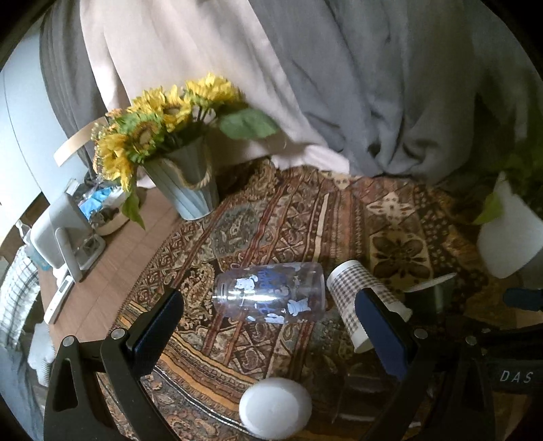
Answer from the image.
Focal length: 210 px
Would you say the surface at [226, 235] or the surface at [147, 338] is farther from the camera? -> the surface at [226, 235]
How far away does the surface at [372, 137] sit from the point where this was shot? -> about 29.2 cm
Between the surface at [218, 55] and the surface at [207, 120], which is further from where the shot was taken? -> the surface at [207, 120]
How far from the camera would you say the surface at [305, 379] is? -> about 18.8 cm
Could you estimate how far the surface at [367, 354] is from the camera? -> about 19.2 cm
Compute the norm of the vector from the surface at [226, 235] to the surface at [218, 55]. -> about 33.6 cm
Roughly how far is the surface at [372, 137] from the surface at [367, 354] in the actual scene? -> about 32.0 cm
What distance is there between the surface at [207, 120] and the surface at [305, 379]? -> about 44.5 cm
